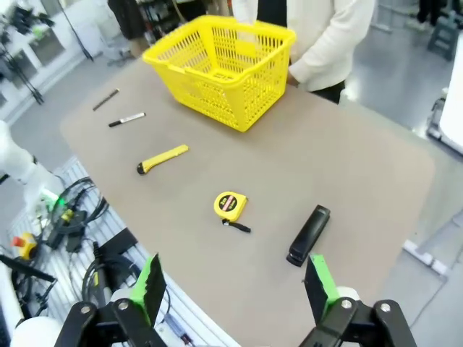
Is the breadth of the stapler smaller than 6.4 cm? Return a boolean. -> True
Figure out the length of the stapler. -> 12.1 cm.
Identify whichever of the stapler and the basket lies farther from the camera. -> The basket.
